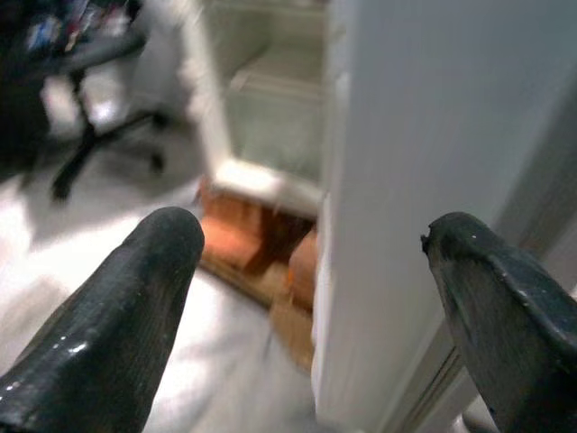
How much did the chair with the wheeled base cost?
I can't tell its price from the photo.

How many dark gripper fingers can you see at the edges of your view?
There are two dark gripper fingers in view.

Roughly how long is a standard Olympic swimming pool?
50 metres.

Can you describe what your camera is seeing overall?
The view is a blurry indoor scene with a pale floor and a large whitish panel on the right. Behind the panel is a pale open frame or cabinet with orange-brown objects beneath it, and what looks like the wheeled base of an office chair is at the upper left. Two dark, shiny gripper fingers reach in from the bottom corners.

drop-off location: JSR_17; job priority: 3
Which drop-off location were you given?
JSR_17

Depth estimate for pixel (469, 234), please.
Roughly 3.3 inches.

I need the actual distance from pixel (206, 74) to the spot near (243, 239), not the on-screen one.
Roughly 17.3 inches.

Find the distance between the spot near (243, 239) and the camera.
Roughly 39.5 inches.

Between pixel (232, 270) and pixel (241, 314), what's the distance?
Roughly 4.7 inches.

